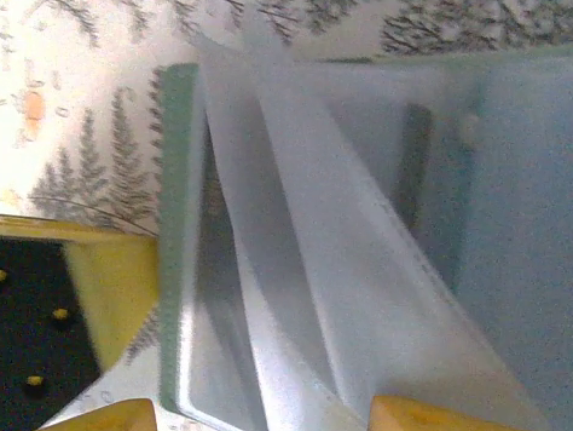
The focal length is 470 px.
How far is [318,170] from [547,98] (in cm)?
4.3

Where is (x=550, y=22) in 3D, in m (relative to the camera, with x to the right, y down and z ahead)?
(0.049, -0.035, 0.091)

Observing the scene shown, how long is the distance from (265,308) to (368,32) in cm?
6.7

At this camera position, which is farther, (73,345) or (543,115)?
(73,345)

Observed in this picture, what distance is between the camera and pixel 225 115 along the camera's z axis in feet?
0.391

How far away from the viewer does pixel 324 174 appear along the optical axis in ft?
0.331

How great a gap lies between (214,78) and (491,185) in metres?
0.073

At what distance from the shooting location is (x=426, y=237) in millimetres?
94

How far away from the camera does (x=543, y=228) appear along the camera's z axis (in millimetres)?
85

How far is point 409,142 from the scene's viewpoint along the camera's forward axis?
0.095 m

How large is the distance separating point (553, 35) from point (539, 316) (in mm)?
52

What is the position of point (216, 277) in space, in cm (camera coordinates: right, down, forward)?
(-1.8, 1.6, 12.2)

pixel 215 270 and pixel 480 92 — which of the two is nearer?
pixel 480 92

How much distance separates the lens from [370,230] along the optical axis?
0.094 meters

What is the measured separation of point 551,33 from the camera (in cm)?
9.1

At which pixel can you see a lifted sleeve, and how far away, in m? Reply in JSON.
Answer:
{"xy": [290, 277], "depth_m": 0.107}

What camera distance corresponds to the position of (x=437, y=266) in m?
0.093

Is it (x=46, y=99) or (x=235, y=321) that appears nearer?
(x=235, y=321)
